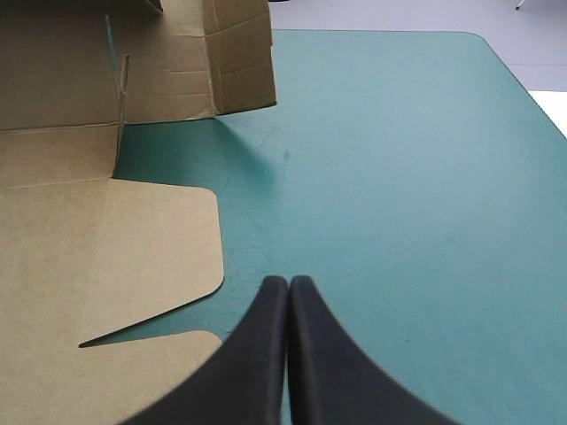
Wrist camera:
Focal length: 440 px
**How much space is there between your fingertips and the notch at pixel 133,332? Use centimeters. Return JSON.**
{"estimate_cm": 21.2}

